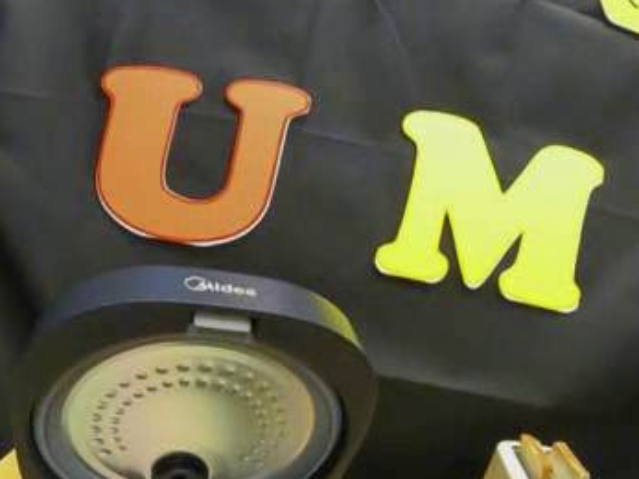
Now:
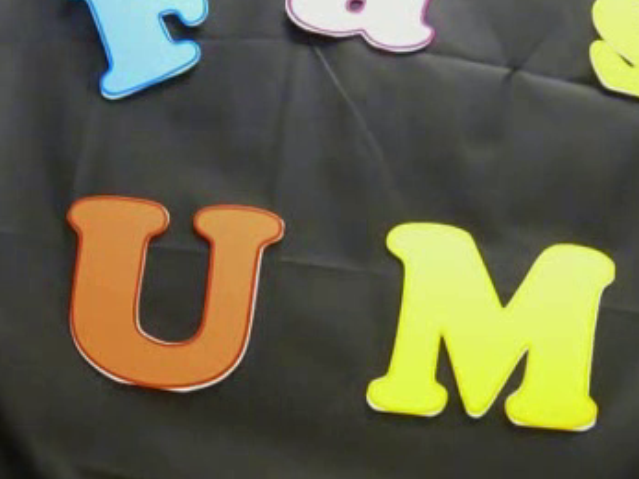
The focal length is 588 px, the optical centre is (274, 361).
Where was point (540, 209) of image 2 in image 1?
[542, 114]
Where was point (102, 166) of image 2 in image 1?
[137, 41]
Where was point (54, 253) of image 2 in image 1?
[85, 115]
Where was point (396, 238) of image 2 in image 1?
[411, 123]
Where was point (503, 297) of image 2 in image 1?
[504, 184]
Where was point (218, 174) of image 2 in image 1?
[250, 53]
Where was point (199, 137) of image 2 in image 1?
[234, 21]
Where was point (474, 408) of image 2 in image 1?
[471, 279]
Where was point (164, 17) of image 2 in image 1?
out of view
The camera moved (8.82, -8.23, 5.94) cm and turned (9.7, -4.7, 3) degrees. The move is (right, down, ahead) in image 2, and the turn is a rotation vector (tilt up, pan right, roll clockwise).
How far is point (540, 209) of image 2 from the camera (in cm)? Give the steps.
Same point in image 1: (542, 114)
Lens distortion: too large to triangulate
Estimated depth ≈ 74.6 cm
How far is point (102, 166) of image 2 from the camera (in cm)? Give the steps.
Same point in image 1: (137, 41)
Lens distortion: too large to triangulate
Estimated depth ≈ 80.0 cm
